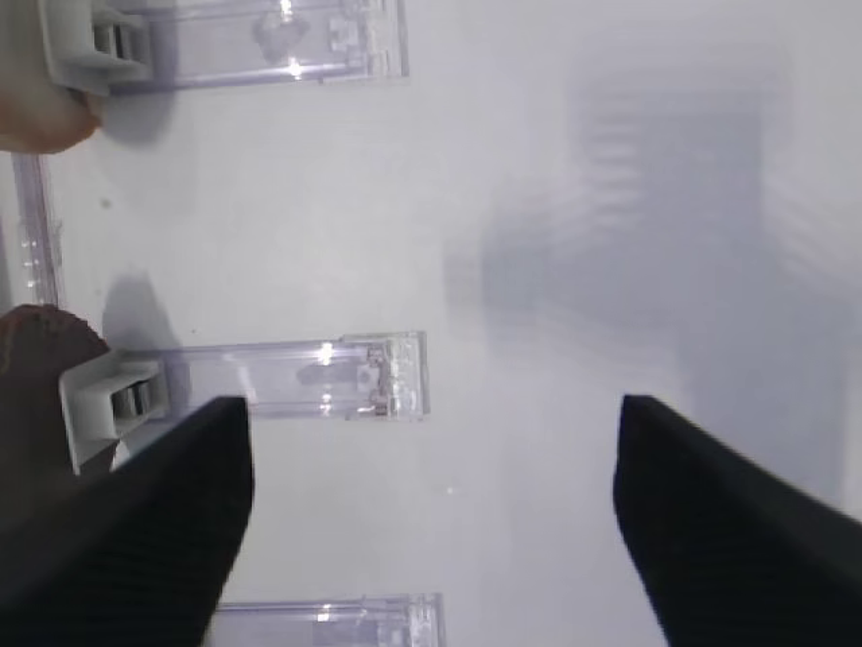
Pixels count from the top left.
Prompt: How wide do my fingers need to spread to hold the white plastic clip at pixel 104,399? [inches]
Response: About 1.3 inches, judging by the image.

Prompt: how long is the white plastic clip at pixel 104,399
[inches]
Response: Maybe 2.0 inches.

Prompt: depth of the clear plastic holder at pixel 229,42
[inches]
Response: 10.9 inches.

